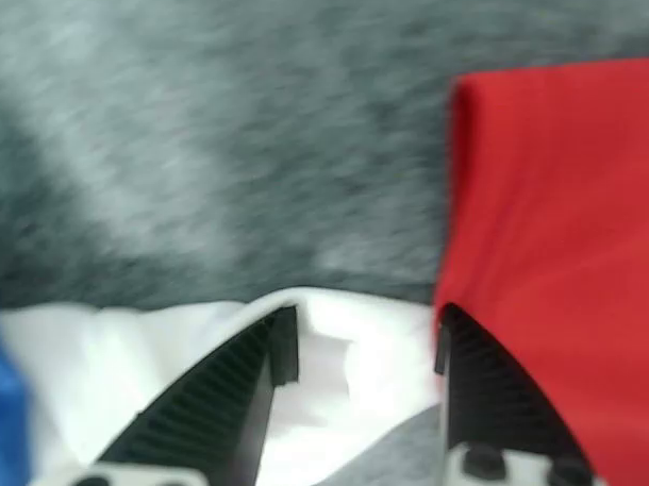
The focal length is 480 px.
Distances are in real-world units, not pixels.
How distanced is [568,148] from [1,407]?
132 mm

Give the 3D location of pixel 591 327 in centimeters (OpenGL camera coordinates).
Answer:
(6.9, -2.2, -12.4)

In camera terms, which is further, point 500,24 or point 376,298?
point 376,298

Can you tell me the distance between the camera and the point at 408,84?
0.338 ft

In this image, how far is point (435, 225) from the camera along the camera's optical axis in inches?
4.65

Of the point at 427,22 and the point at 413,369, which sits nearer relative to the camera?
the point at 427,22

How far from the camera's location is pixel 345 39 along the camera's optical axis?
0.323ft

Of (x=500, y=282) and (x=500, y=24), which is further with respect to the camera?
(x=500, y=282)

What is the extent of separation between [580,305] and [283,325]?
7.5 cm

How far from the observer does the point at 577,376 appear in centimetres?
13.0

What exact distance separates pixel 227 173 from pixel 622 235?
0.097 m

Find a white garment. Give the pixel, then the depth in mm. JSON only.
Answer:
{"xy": [90, 357], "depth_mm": 115}

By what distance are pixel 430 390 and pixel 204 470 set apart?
0.249 feet

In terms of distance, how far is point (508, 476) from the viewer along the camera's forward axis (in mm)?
72

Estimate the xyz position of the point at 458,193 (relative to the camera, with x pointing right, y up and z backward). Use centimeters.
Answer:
(3.2, 1.2, -11.5)

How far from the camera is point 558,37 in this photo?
0.329 feet

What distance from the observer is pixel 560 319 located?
0.405 feet

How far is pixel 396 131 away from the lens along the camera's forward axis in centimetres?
10.7
